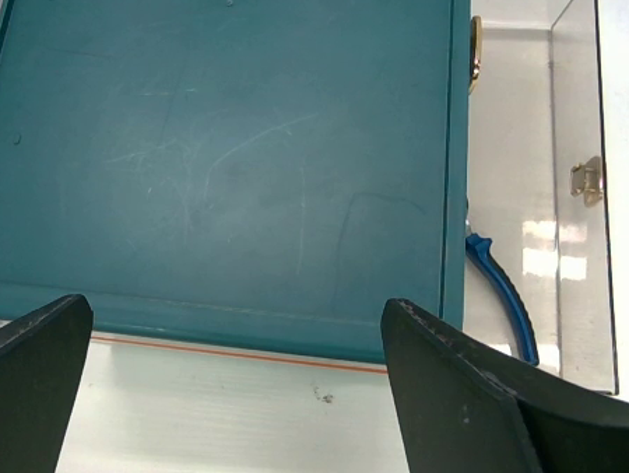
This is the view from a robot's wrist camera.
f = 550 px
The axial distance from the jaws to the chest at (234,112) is 12 cm.
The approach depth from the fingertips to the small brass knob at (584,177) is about 22 cm.
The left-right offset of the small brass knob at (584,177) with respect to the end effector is 25 cm right.
